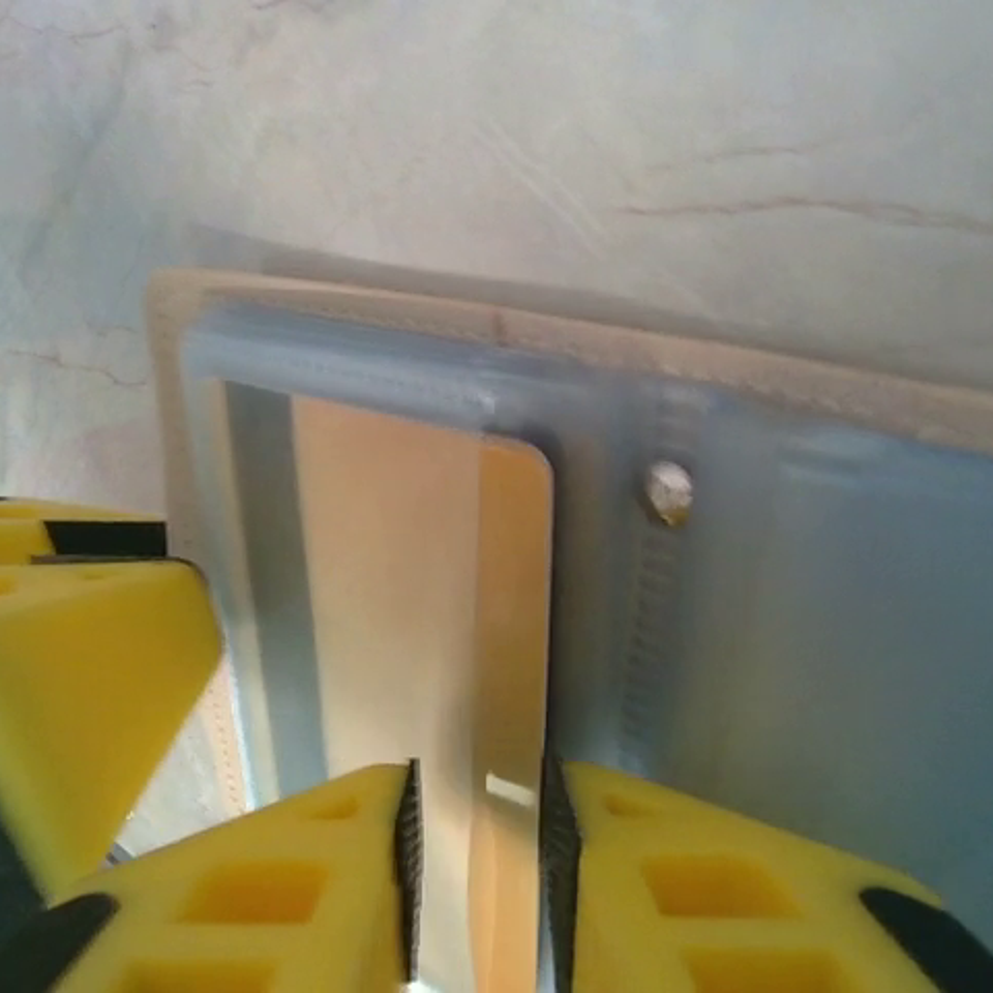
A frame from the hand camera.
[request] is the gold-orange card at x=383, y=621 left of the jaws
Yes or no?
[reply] Yes.
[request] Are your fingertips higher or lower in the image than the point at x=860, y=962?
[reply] Higher.
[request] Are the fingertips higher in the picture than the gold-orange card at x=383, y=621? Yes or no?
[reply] No.
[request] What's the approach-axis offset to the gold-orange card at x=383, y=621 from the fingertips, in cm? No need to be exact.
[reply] Approximately 2 centimeters.
